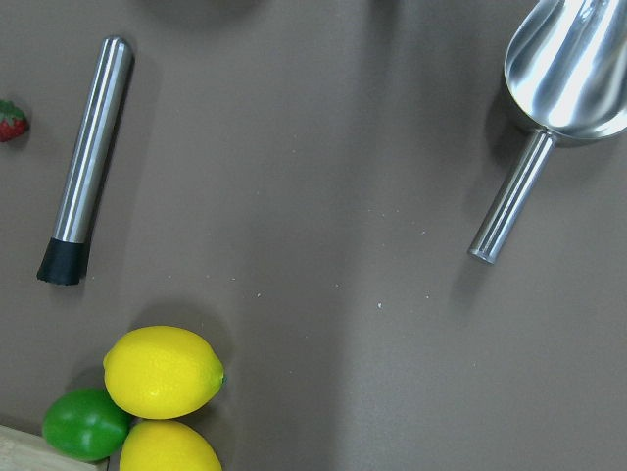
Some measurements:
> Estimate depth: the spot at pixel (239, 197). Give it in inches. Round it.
Close to 15 in.
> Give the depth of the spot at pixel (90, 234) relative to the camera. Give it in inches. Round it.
Close to 15 in.
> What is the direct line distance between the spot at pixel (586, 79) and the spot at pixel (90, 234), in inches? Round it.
Somewhere around 16 in.
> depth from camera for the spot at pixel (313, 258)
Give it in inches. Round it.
Looks like 14 in.
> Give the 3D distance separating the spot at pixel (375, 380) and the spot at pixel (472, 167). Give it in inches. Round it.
Close to 7 in.
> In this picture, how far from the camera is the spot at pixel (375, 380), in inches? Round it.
The spot at pixel (375, 380) sits about 14 in away.
